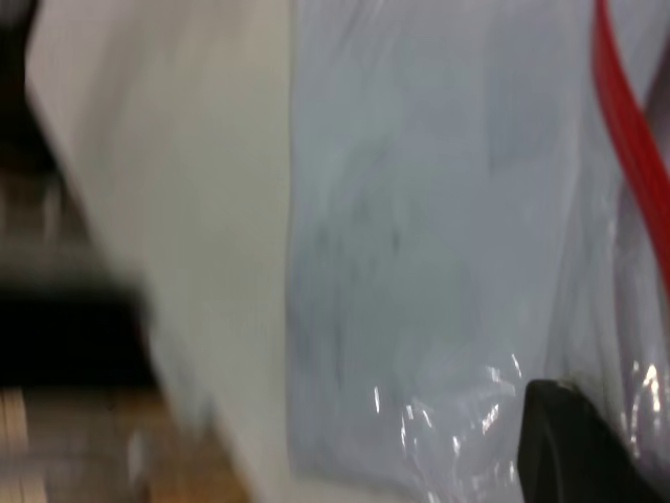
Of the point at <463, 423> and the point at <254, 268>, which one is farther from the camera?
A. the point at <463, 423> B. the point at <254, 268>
B. the point at <254, 268>
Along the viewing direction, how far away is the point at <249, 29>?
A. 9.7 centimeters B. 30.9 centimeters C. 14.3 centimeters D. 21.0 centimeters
B. 30.9 centimeters
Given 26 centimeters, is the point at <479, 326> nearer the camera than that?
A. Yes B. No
A. Yes
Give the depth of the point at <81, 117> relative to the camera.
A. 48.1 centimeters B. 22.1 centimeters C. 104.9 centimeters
A. 48.1 centimeters
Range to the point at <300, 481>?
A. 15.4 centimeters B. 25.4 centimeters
B. 25.4 centimeters
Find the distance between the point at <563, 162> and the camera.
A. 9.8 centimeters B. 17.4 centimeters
B. 17.4 centimeters
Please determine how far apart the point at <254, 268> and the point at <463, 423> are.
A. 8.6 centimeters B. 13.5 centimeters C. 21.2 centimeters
B. 13.5 centimeters
